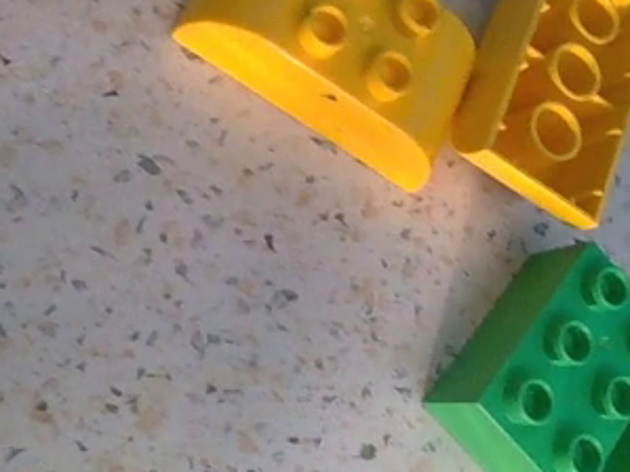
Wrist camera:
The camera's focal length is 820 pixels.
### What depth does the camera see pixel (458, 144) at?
Roughly 7.1 inches.

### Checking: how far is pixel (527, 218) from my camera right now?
Roughly 8.0 inches.

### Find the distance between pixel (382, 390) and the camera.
Roughly 6.9 inches.

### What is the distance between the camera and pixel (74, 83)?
Roughly 6.2 inches.

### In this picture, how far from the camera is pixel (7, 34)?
Roughly 6.0 inches.

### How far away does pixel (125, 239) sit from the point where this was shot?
Roughly 6.2 inches.

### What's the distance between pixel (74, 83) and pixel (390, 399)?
Roughly 3.6 inches.

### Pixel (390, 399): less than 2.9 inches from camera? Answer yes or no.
No.

